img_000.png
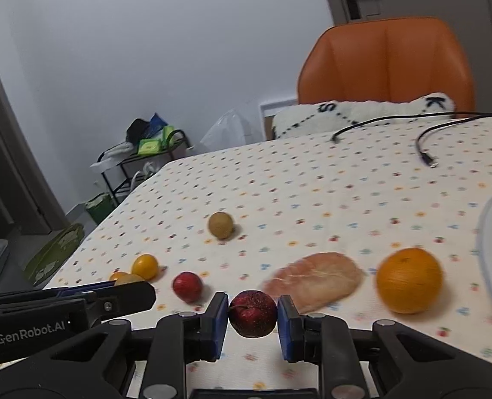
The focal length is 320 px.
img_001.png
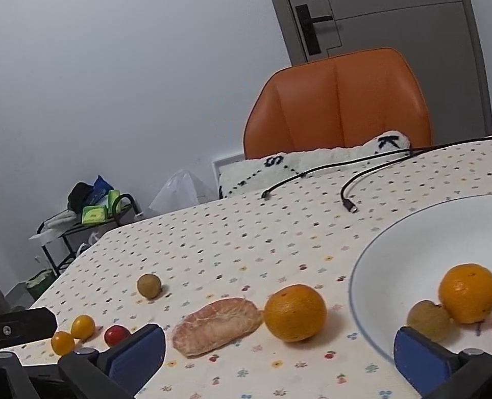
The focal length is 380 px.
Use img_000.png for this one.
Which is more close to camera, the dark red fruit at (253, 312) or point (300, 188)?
The dark red fruit at (253, 312).

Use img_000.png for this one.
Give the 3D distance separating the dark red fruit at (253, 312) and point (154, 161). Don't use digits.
One hundred eighty-seven centimetres.

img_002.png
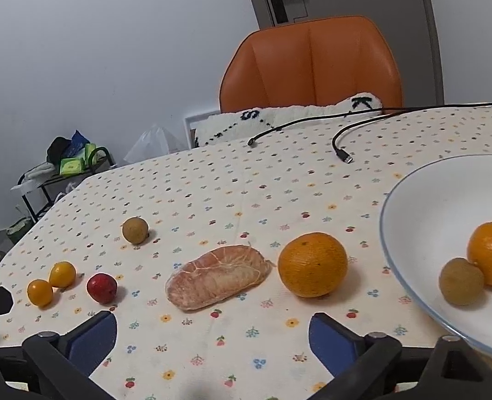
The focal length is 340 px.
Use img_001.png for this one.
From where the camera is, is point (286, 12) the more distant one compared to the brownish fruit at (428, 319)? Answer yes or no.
Yes.

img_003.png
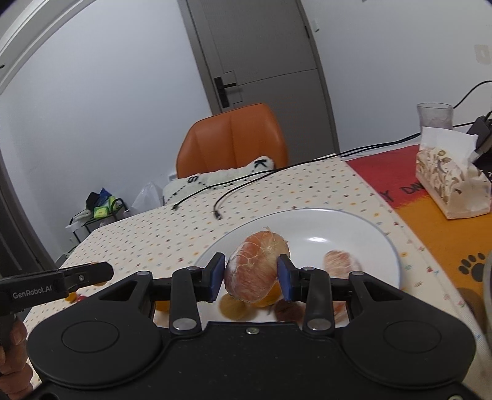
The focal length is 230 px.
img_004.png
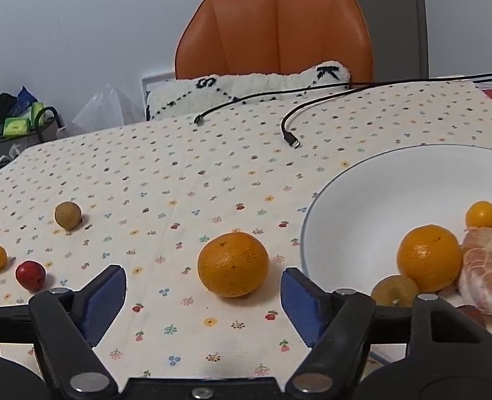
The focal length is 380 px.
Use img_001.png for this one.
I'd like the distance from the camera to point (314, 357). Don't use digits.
Twenty-four centimetres.

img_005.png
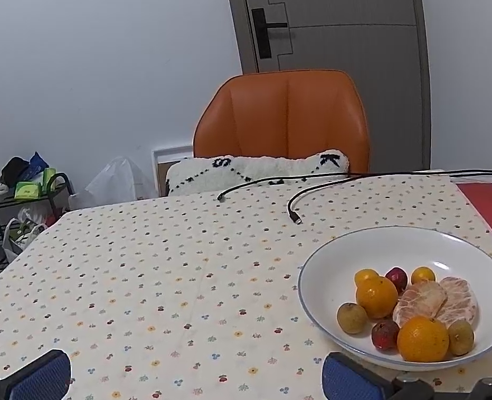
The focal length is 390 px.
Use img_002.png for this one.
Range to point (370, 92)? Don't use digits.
Seventy-three centimetres.

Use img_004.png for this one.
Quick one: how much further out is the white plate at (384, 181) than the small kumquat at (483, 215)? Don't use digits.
Five centimetres.

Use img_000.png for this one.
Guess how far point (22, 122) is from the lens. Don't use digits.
Two hundred thirteen centimetres.

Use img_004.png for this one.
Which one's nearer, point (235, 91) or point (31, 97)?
Point (235, 91).

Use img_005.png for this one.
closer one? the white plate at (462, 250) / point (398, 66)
The white plate at (462, 250).

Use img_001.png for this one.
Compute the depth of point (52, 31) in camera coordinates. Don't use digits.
One hundred seventy-six centimetres.

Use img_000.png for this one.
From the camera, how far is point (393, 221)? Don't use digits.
Twenty-six centimetres.

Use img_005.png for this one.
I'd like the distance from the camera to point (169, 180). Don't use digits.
One hundred four centimetres.

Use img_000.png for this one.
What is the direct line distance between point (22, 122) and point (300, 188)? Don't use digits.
Two hundred sixty-eight centimetres.

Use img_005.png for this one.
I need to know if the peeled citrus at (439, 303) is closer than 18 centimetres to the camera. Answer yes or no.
No.

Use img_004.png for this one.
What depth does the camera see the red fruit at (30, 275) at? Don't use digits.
Twenty-six centimetres.

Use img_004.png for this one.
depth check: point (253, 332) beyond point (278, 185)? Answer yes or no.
No.

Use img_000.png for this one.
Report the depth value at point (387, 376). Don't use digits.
Seven centimetres.

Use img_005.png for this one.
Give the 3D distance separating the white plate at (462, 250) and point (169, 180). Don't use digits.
Eighty centimetres.

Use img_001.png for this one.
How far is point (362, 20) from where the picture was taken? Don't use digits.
One hundred fifty-one centimetres.

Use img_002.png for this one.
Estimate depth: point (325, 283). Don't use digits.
Twenty centimetres.

